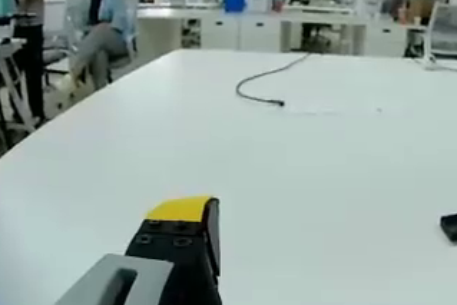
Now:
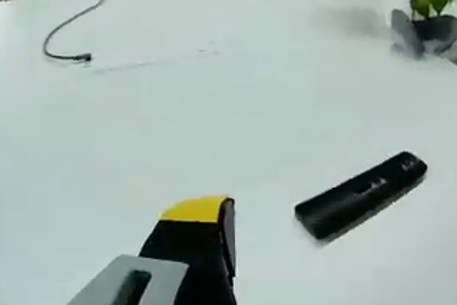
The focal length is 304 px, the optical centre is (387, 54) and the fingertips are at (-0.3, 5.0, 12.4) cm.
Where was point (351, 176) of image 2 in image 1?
out of view
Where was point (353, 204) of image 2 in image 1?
out of view
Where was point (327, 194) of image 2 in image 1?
out of view
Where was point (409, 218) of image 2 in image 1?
out of view
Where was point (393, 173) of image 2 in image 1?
out of view
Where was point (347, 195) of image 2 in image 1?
out of view
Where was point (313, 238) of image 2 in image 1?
[450, 242]
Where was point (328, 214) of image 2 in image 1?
out of view
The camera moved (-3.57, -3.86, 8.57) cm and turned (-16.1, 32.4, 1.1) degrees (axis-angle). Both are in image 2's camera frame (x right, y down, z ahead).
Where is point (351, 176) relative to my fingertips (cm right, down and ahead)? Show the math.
Match in image 1: out of view, so can't triangulate
Depth by eye ≈ 29.2 cm
Right of the camera ≈ -3.7 cm
Down from the camera ≈ 12.4 cm
Offset = (right, down, depth) − fingertips = (-3.7, 12.4, 29.2) − (-0.3, 5.0, 12.4) = (-3.4, 7.4, 16.8) cm
Is that point where the fingertips would close? no
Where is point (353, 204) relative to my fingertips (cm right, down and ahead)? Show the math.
Match in image 1: out of view, so can't triangulate
Depth by eye ≈ 24.1 cm
Right of the camera ≈ -3.0 cm
Down from the camera ≈ 13.0 cm
Offset = (right, down, depth) − fingertips = (-3.0, 13.0, 24.1) − (-0.3, 5.0, 12.4) = (-2.7, 8.0, 11.7) cm
Is that point where the fingertips would close? no
